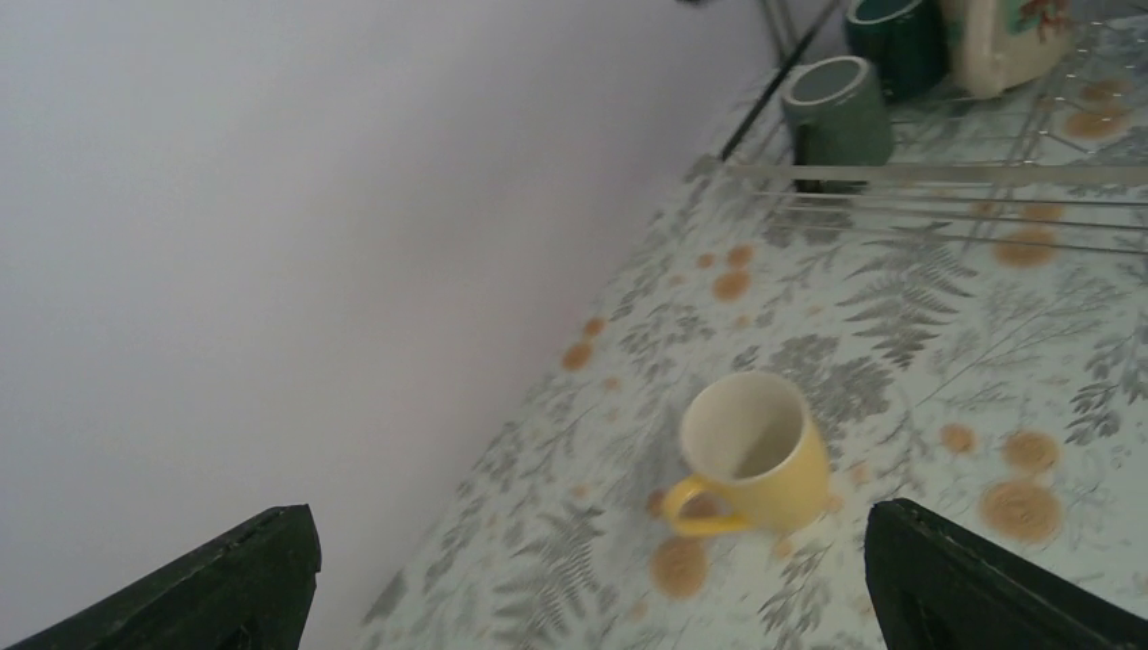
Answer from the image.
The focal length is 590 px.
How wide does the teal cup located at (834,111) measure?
8.2 centimetres.
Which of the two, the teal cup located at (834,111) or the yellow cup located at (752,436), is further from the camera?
The teal cup.
